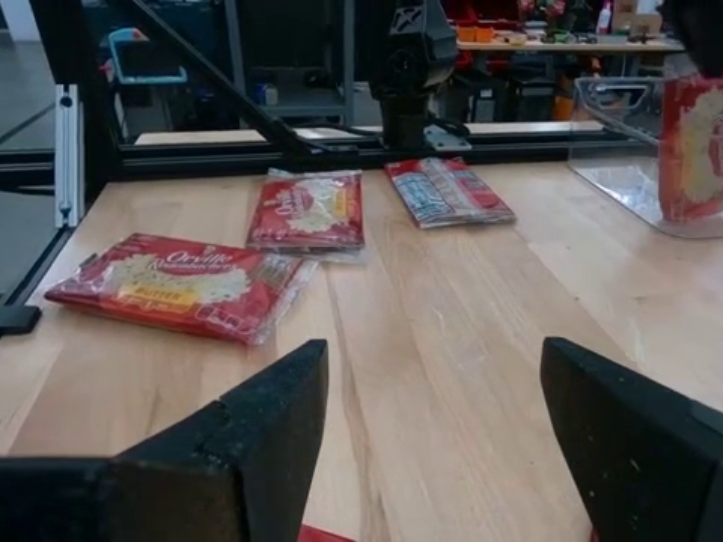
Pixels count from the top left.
Prompt: Where, right or left, would the red wrapper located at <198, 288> be in a top-bottom flipped copy of the picture? Answer in JSON.
Response: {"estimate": "left"}

Prompt: Would turning the camera to the right make the red wrapper drift toward the edge of the frame? Answer in JSON.
Response: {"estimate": "yes"}

Prompt: Which word, right or left, makes 'the yellow tag located at <161, 298> is not to the ___ of the gripper' false from the camera's view? Answer in JSON.
Response: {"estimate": "left"}

